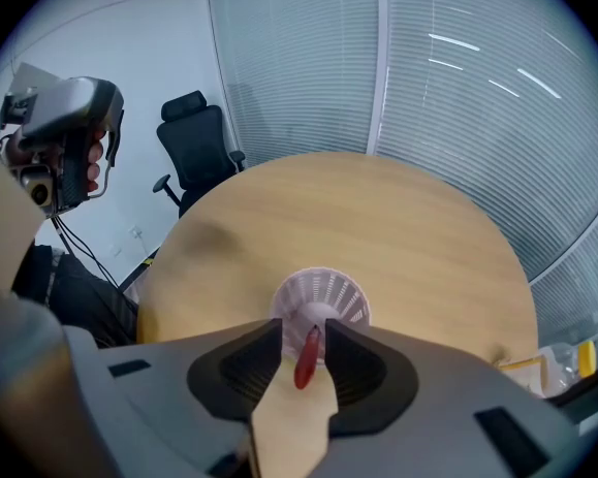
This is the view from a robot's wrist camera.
**How far from the camera would you say the spot at pixel (x=399, y=269) is? No need to be exact. Tell me briefly.**
250 mm from the camera.

**How far from the camera would you say the spot at pixel (x=340, y=145) is? No need to be exact. Tell me briefly.**
694 mm from the camera.

**How far from the camera would you say the spot at pixel (x=254, y=375) is? No need to be exact. Tell me briefly.**
68 mm from the camera.

**How far from the camera would you say the spot at pixel (x=276, y=232) is? No need to be exact. Tell me briefly.**
322 mm from the camera.

**How far from the camera would you say the spot at pixel (x=163, y=316) is? No need to be exact. Tell me briefly.**
204 mm from the camera.

**How far from the camera would you say the spot at pixel (x=222, y=212) is? No need to be exact. Tell me briefly.**
380 mm from the camera.

